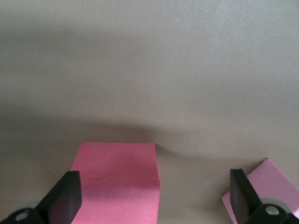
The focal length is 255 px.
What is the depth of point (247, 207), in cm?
11.5
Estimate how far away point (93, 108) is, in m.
0.20
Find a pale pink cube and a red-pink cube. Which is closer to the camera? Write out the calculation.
Pale pink cube: pixel (270, 185), depth ≈ 20.6 cm
Red-pink cube: pixel (118, 185), depth ≈ 15.3 cm
Comparison: 15.3 < 20.6
Closer: red-pink cube
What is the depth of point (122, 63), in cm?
19.1
